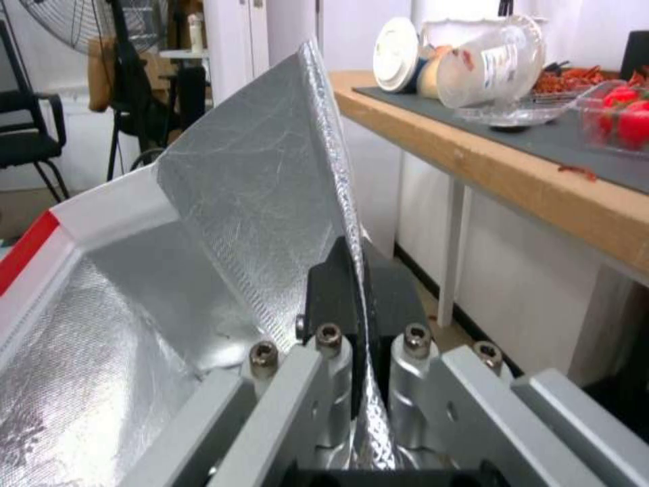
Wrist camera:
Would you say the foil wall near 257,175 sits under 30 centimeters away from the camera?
Yes
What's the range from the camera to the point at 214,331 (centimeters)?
~24.8 centimeters
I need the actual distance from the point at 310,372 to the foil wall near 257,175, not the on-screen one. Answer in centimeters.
~14.2 centimeters
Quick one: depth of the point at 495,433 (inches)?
~2.6 inches
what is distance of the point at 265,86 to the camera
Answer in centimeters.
~18.8 centimeters
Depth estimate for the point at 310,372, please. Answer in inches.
~3.1 inches
